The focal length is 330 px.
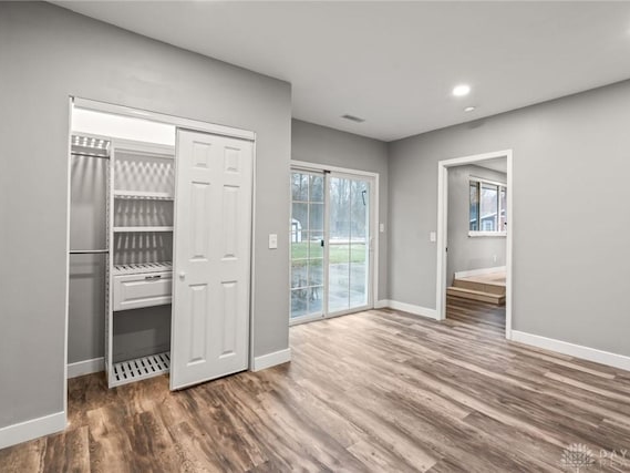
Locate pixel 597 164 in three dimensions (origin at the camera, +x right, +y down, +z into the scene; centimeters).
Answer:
(278, -71, 313)

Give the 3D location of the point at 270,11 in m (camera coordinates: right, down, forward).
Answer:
(-0.29, -1.48, 2.19)

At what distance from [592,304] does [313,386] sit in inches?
112

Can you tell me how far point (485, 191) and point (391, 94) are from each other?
15.4ft

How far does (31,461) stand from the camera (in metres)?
1.88

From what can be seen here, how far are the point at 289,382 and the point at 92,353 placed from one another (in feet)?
5.88

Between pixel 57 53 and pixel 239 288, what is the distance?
2.05 meters

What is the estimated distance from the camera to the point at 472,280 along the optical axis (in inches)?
239

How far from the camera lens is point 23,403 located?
6.82 ft

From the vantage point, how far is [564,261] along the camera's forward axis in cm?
336

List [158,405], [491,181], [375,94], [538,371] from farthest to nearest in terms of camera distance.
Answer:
[491,181], [375,94], [538,371], [158,405]

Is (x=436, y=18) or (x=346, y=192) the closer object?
(x=436, y=18)

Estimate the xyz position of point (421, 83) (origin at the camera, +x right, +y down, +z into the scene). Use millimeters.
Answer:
(1046, -1496, 3193)

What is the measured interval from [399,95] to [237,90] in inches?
66.8

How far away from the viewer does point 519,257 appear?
3694 millimetres

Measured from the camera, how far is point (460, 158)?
4.34 m

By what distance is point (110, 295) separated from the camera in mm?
2732

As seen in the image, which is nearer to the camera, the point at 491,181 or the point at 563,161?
the point at 563,161

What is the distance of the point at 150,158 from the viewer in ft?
11.0

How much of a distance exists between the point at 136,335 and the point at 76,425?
110 centimetres

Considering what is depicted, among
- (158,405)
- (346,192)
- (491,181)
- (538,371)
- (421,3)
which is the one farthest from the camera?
(491,181)

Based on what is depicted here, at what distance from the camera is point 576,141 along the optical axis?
327cm

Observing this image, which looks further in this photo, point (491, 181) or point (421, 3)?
point (491, 181)
